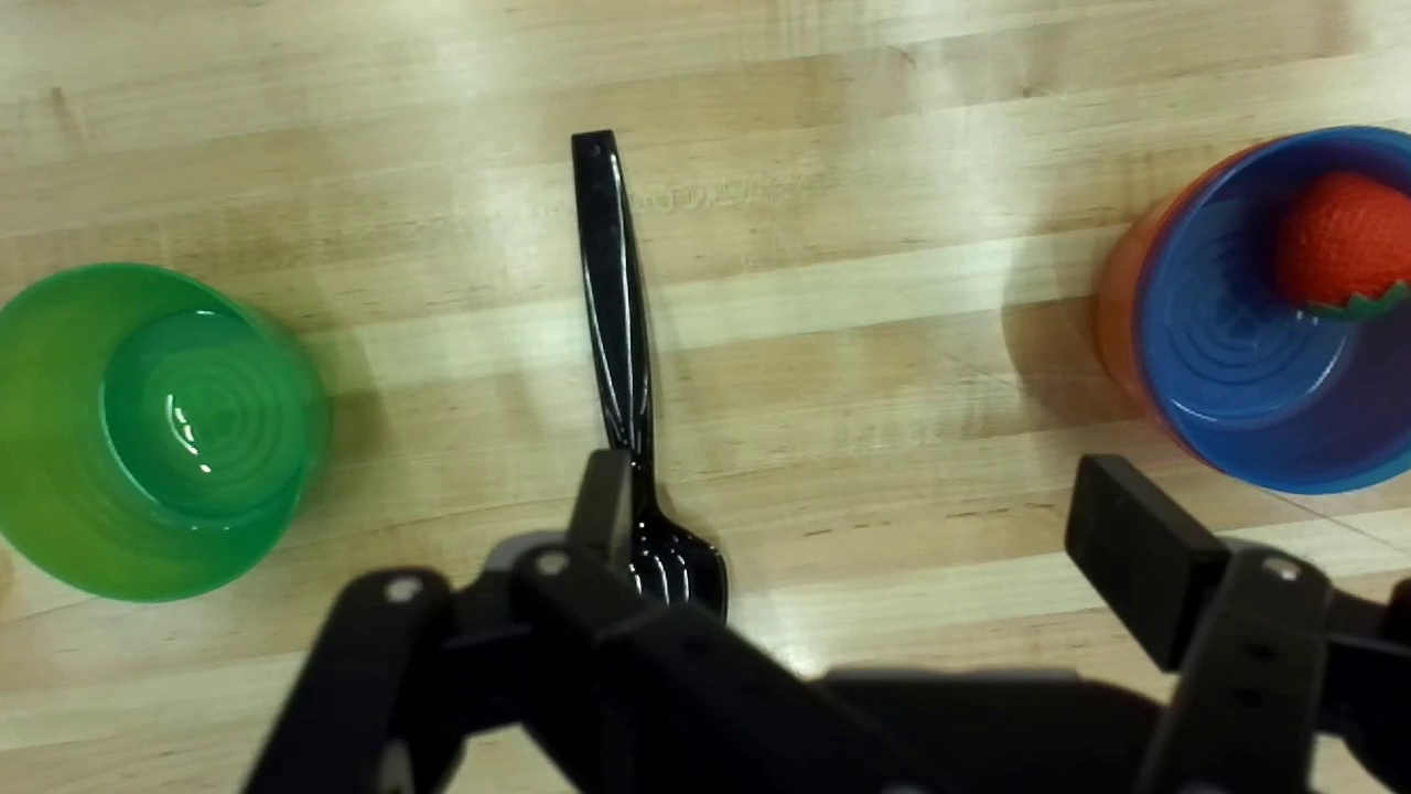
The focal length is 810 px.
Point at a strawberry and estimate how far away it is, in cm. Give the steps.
Location: (1339, 240)
Edges: (1342, 173), (1342, 311)
Size in the image = 311 − 173 = 138 px
Real size ≈ 4.6 cm
Distance from the camera = focal length × real size ÷ size in the image = 810 × 4.6 ÷ 138 = 27.0 cm
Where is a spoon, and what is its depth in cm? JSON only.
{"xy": [627, 364], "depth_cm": 31.1}
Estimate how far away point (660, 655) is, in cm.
8.7
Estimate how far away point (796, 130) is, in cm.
31.3
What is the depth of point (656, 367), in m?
0.325
